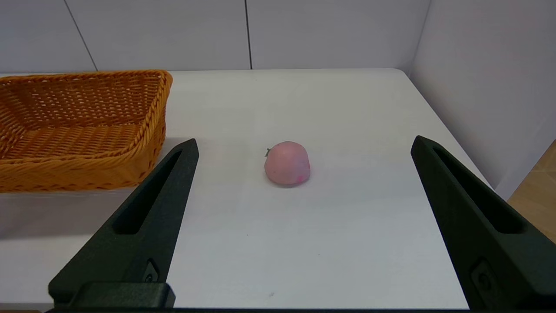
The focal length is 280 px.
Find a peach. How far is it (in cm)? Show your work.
Position in the image: (287, 164)
Opposite edges: (282, 142), (291, 187)
Size in the image = sqrt((291 - 282)**2 + (187 - 142)**2) = 46 px
Physical size ~ 5.8 cm
Depth = focal length * physical size / size in the image = 280 * 5.8 / 46 = 35.3 cm
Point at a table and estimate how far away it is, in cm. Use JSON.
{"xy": [347, 100], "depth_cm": 54.5}
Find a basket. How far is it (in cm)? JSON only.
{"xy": [78, 130], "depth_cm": 43.9}
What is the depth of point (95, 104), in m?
0.427
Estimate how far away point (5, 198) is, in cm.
36.1
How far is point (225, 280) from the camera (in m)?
0.267
